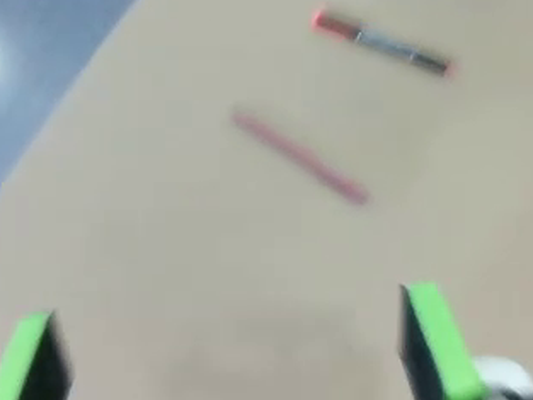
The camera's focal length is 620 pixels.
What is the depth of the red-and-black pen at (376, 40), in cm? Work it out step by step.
True size ≈ 13.8 cm
Endpoints: (313, 16), (452, 69)
Size in pixels = √((452 − 313)² + (69 − 16)²) = 149 px
Depth = focal length × true size / size in pixels = 620 × 13.8 / 149 = 57.4 cm
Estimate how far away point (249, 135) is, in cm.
55.3
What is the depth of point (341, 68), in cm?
55.4
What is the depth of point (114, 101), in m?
0.592
